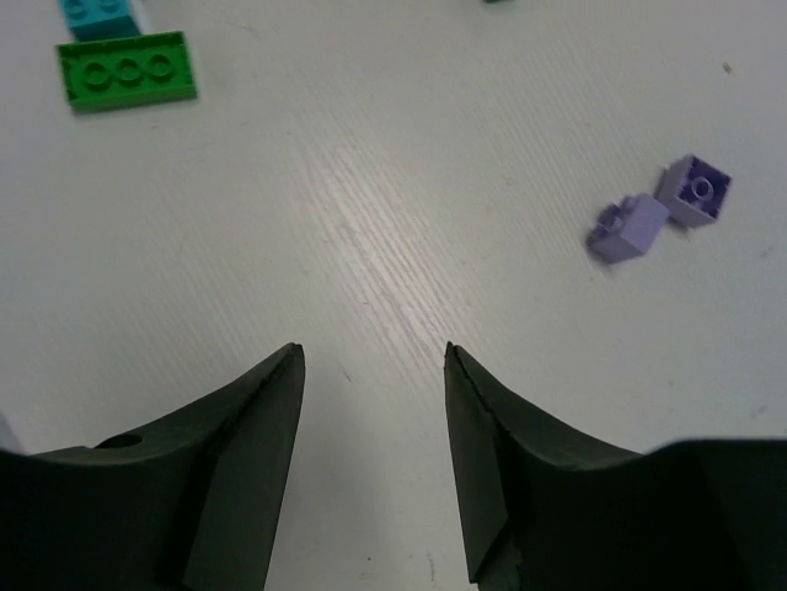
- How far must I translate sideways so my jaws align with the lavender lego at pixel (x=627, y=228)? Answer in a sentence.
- It comes to 13.6cm to the right.
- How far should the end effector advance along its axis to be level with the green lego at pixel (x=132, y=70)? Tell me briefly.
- Looks like 17.5cm.
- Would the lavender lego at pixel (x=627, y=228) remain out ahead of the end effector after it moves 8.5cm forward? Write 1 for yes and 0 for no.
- 1
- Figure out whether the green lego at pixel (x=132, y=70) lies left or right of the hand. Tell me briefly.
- Confirmed: left.
